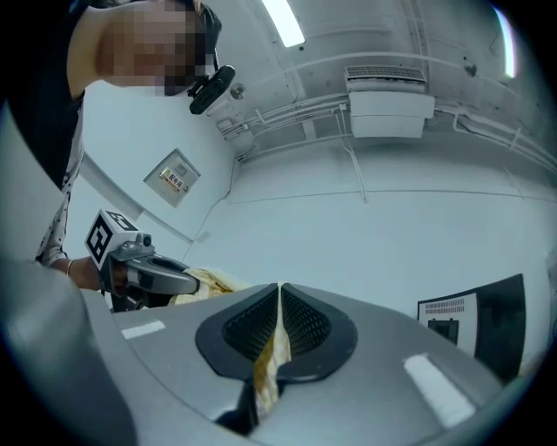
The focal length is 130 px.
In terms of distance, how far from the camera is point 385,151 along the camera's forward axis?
1224mm

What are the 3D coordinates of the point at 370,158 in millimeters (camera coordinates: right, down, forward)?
(1025, -703, 1247)

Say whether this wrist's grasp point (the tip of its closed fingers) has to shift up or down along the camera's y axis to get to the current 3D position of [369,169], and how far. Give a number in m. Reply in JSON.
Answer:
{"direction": "up", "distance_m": 0.590}

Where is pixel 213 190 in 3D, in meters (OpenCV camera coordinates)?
(-0.922, -0.423, 1.693)

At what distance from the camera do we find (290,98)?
1.376 meters

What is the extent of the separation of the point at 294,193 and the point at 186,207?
1260 mm

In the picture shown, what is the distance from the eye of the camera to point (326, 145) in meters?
1.633

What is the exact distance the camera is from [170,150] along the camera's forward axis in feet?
3.688

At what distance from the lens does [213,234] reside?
1503 millimetres

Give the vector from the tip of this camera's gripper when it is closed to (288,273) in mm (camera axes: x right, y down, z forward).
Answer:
(69, 341, 827)

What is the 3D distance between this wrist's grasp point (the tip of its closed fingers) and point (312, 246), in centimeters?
92.4

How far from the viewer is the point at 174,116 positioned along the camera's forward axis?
1073mm

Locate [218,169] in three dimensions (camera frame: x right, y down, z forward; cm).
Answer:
(-89.7, -75.4, 176.1)

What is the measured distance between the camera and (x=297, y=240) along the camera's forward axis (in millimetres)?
1059

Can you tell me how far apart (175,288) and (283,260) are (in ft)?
3.017

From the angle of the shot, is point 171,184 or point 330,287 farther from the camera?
point 171,184

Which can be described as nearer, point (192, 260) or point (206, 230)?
point (192, 260)

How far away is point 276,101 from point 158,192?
72.77 inches

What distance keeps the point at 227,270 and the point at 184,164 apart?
133.7 cm

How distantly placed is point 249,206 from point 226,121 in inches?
52.84

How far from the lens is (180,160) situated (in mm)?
1270

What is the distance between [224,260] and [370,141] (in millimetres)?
2292

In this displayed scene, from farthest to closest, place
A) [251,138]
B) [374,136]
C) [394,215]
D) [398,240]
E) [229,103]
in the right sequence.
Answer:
[251,138] → [229,103] → [374,136] → [394,215] → [398,240]

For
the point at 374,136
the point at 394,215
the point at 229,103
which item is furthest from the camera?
the point at 229,103

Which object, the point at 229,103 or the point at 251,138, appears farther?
the point at 251,138

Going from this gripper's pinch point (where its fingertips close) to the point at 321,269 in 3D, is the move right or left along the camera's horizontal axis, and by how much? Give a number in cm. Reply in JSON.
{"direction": "right", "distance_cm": 29.5}

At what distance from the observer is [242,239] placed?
1289 mm
